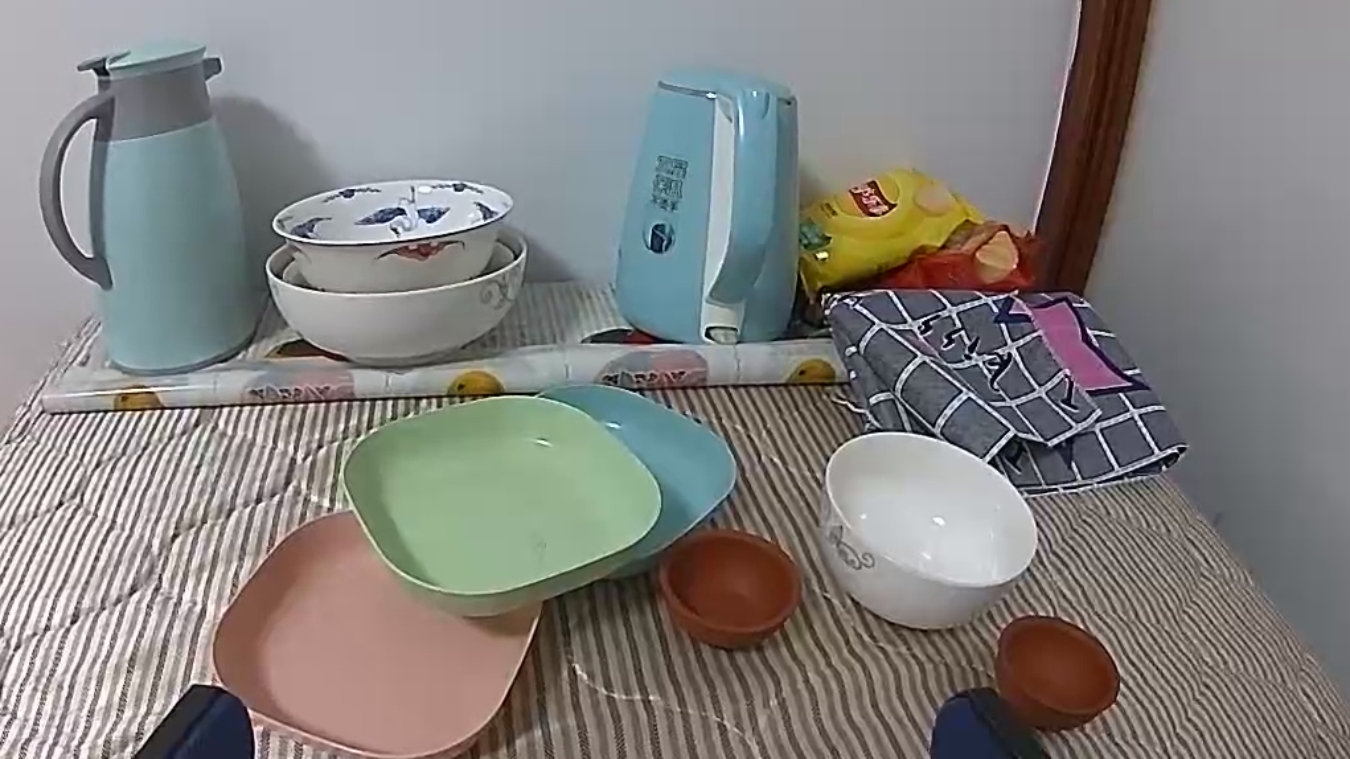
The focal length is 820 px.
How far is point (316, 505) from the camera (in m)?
0.459
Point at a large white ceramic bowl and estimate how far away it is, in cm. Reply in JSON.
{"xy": [398, 311], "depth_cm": 50.9}
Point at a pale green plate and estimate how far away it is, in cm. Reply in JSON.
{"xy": [500, 499], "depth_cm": 42.2}
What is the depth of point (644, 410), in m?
0.510
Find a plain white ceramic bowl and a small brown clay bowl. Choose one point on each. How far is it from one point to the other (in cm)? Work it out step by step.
Plain white ceramic bowl: at (930, 529), depth ≈ 44.0 cm
Small brown clay bowl: at (731, 589), depth ≈ 41.3 cm
Offset in the image plane ≈ 12.5 cm
Depth offset = 44.0 - 41.3 = 2.7 cm
Total distance = √(offset in the image plane² + depth offset²) = √(12.5² + 2.7²) = 12.8 cm
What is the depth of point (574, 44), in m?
0.610
